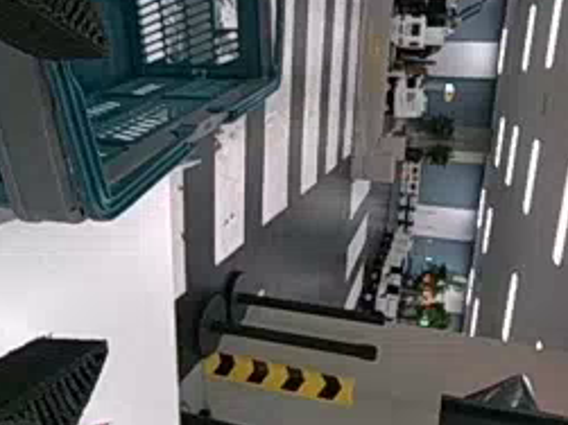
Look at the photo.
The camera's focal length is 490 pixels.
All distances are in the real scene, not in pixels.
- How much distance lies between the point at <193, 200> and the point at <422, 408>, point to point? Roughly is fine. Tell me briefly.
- approx 1.5 m
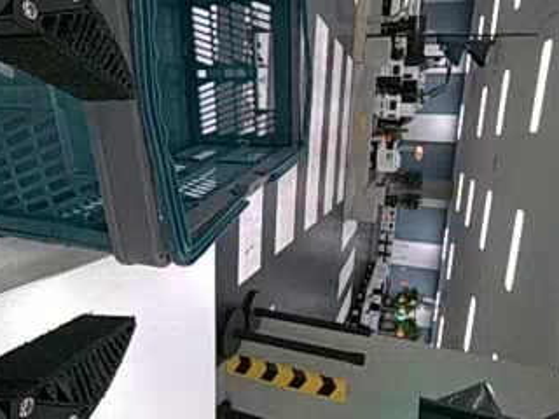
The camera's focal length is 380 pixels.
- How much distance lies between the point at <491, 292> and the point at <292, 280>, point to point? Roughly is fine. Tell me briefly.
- approx 4.7 m
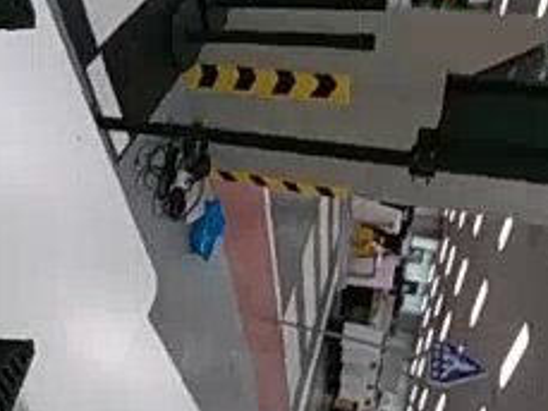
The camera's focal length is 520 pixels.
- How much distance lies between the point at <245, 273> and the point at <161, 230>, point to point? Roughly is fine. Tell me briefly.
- approx 1.7 m
